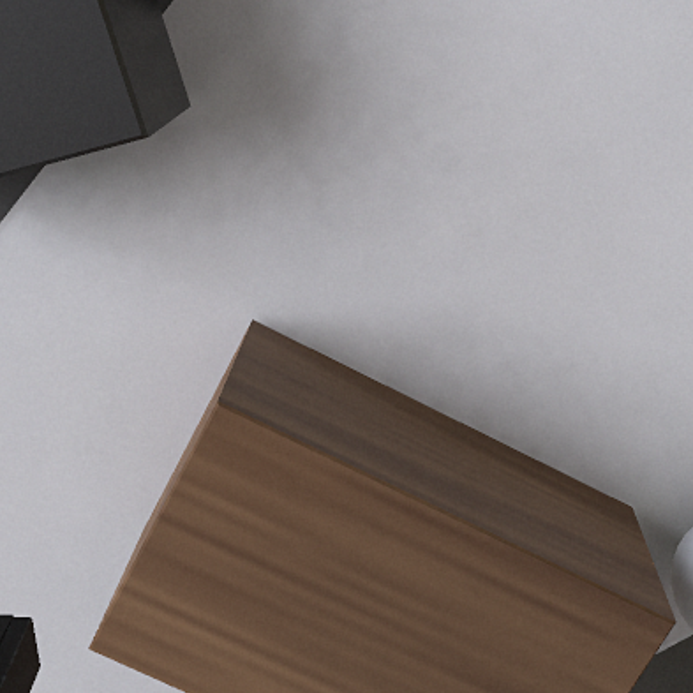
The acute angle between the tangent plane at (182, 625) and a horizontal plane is 0 deg.
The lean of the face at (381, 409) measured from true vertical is 0 deg.
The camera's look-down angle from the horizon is 70 deg.
